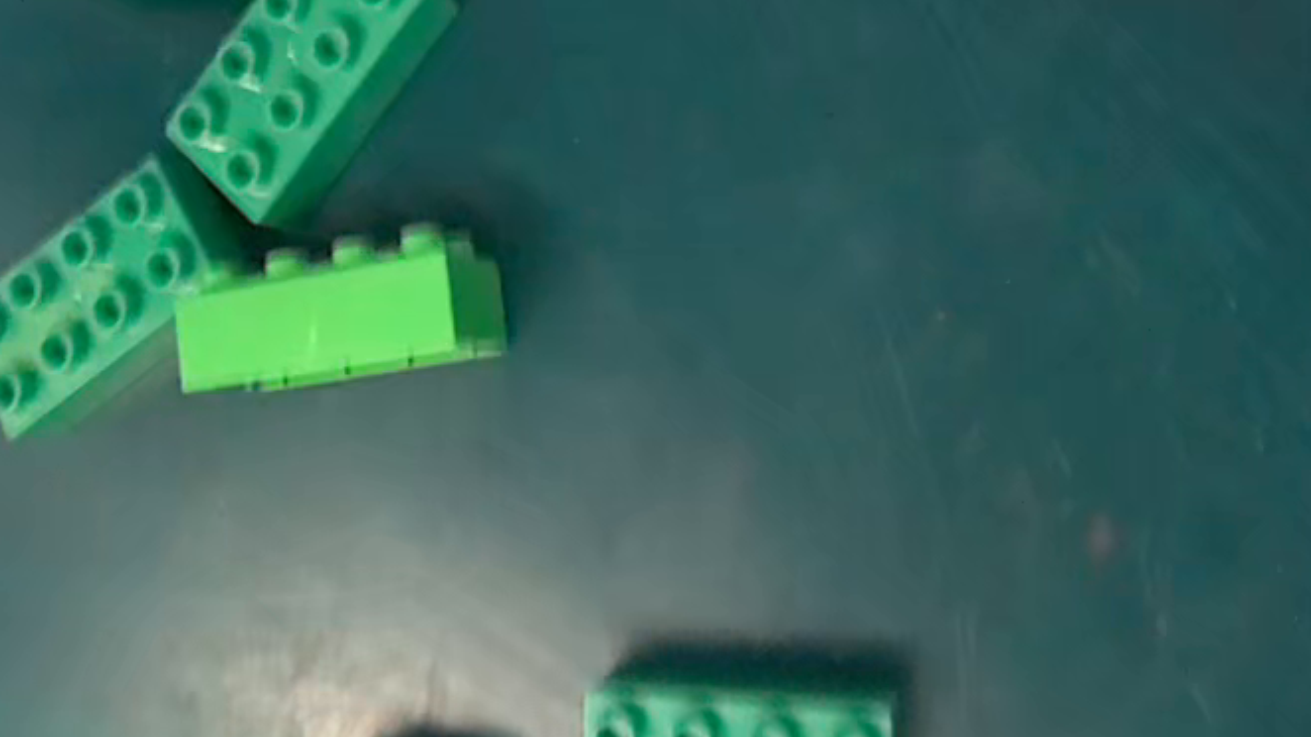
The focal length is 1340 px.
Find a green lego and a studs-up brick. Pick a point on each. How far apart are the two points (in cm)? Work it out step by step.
Green lego: at (343, 20), depth ≈ 29.7 cm
Studs-up brick: at (66, 317), depth ≈ 31.4 cm
Offset across the image ≈ 9.3 cm
Depth offset = 31.4 − 29.7 = 1.7 cm
Distance = √(offset across the image² + depth offset²) = √(9.3² + 1.7²) = 9.5 cm
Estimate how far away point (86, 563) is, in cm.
32.7
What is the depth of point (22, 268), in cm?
31.2
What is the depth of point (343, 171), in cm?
31.4
